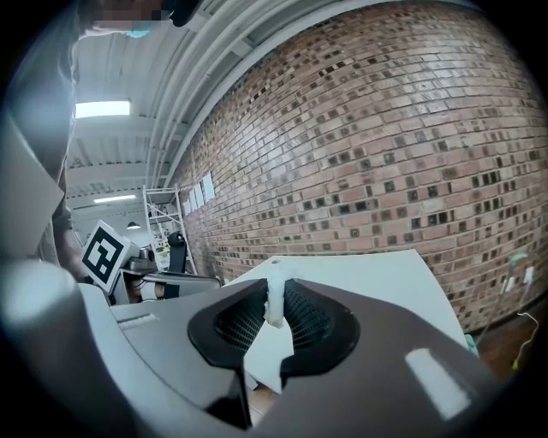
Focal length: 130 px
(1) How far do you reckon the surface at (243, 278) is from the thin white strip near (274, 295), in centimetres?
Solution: About 59.0 centimetres.
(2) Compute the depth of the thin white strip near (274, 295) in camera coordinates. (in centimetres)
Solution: About 9.9 centimetres.
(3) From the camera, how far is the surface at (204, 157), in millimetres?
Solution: About 1332 millimetres.
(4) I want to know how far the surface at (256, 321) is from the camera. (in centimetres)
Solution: About 8.4 centimetres.
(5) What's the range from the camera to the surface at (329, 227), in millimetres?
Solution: About 637 millimetres.
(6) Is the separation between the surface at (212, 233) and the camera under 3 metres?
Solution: Yes.
